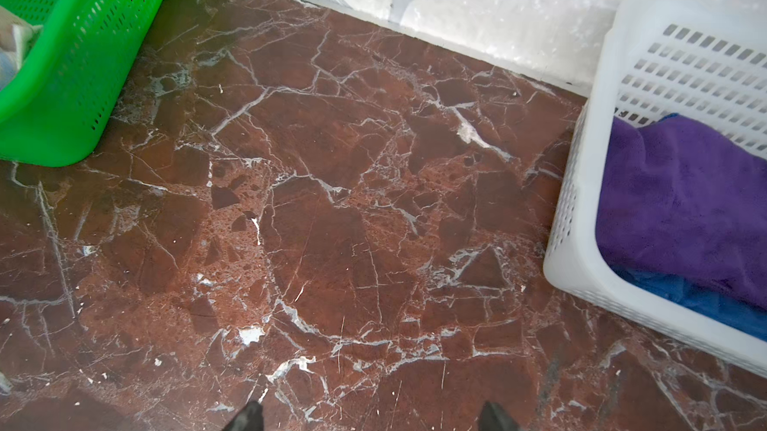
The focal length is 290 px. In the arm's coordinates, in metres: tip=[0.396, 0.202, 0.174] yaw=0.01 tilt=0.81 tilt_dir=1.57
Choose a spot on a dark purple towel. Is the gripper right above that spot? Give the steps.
Dark purple towel: at (695, 204)
Spot straight below the gripper: (363, 380)
Gap right in the picture ≈ 0.282 m
Gap up in the picture ≈ 0.131 m
Picture right, in the arm's axes = (cos(yaw), sin(yaw)) = (cos(0.01), sin(0.01)) = (1.000, 0.010)
Picture up, in the arm's axes = (-sin(yaw), cos(yaw)) = (-0.010, 1.000)
Move = gap right × picture right + gap up × picture up = 0.282 × (1.000, 0.010) + 0.131 × (-0.010, 1.000) = (0.281, 0.134) m
New position = tip + move = (0.396, 0.202) + (0.281, 0.134) = (0.677, 0.336) m
Length of the move = √(0.281² + 0.134²) = 0.311 m
Lined up (within 0.02 m)? 0.311 ≥ 0.02, so no
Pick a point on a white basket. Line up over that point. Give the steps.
White basket: at (695, 61)
Spot straight below the gripper: (363, 380)
Gap right in the picture ≈ 0.296 m
Gap up in the picture ≈ 0.249 m
Picture right, in the arm's axes = (cos(yaw), sin(yaw)) = (cos(0.01), sin(0.01)) = (1.000, 0.010)
Picture up, in the arm's axes = (-sin(yaw), cos(yaw)) = (-0.010, 1.000)
Move = gap right × picture right + gap up × picture up = 0.296 × (1.000, 0.010) + 0.249 × (-0.010, 1.000) = (0.294, 0.252) m
New position = tip + move = (0.396, 0.202) + (0.294, 0.252) = (0.690, 0.454) m
Length of the move = √(0.294² + 0.252²) = 0.387 m
Lined up to begin with (within 0.02 m)? 0.387 ≥ 0.02, so no
